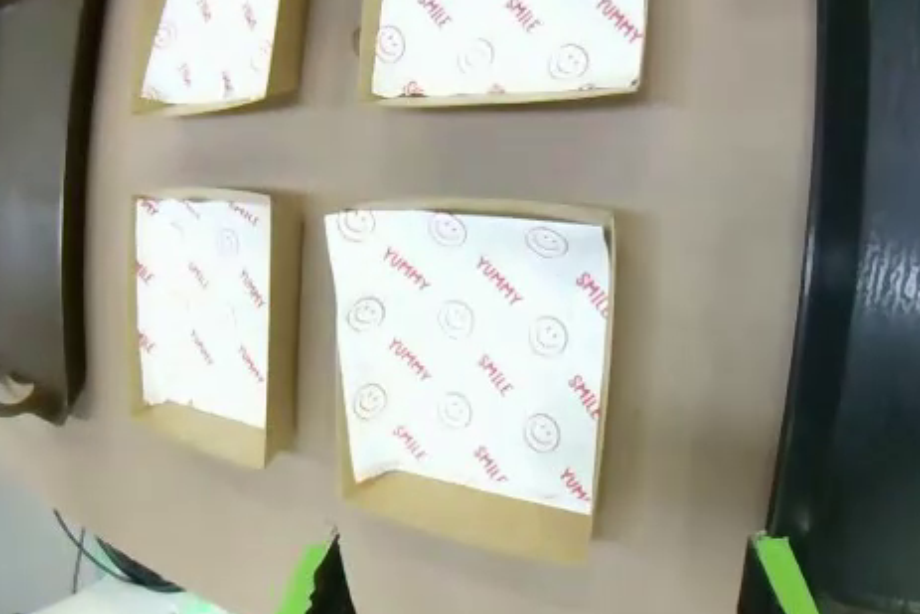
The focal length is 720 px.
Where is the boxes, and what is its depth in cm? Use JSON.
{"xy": [471, 364], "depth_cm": 33.2}
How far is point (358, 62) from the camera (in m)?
0.34
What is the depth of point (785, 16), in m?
0.25
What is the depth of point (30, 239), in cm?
49.9
